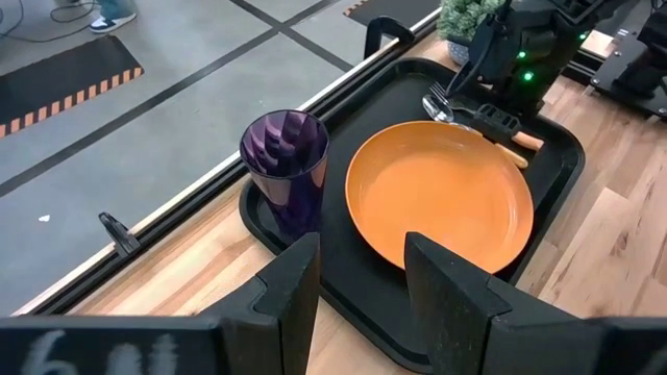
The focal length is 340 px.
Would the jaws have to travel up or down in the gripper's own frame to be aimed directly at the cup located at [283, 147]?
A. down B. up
A.
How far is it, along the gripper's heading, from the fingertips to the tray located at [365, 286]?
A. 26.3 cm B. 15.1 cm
A.
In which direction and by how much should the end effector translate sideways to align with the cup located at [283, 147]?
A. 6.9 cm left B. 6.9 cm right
A.
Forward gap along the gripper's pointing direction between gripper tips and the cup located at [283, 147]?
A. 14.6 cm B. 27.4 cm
B.
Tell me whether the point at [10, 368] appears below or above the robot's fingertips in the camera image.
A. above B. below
B.
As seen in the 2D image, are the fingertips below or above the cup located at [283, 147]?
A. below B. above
A.
